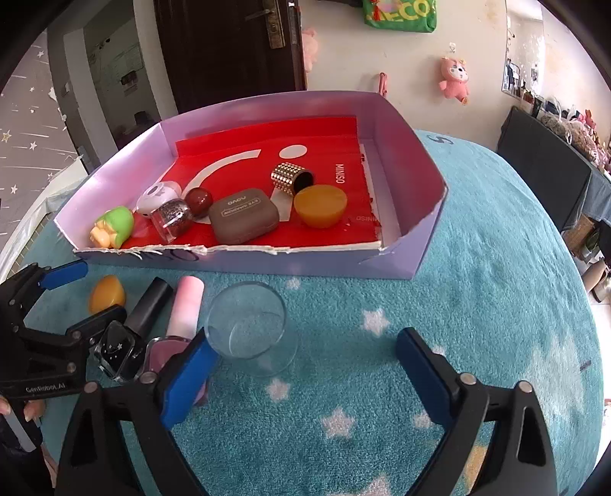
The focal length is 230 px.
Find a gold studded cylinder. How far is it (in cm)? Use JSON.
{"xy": [292, 179], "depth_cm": 16.9}
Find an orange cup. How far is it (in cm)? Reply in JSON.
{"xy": [320, 204], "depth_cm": 15.4}
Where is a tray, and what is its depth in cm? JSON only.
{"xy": [401, 263], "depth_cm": 11.8}
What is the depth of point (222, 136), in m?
0.259
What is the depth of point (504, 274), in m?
0.127
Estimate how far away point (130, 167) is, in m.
0.219
